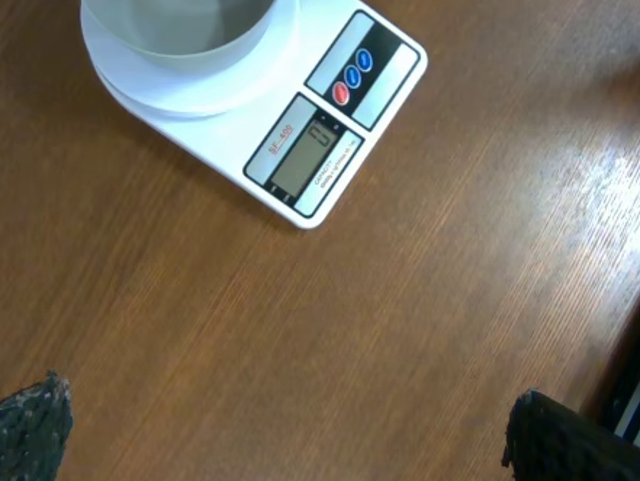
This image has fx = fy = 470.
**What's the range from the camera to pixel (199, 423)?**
Approx. 30.6 cm.

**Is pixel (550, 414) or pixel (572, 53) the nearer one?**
Pixel (550, 414).

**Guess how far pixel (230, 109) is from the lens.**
Approx. 30.4 cm.

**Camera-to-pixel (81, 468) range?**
Approx. 29.8 cm.

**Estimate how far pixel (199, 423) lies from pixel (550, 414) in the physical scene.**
Approx. 26.6 cm.

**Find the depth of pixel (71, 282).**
Approx. 31.4 cm.

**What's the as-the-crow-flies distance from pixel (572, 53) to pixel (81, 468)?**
Approx. 45.1 cm.

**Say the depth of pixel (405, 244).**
Approx. 33.0 cm.

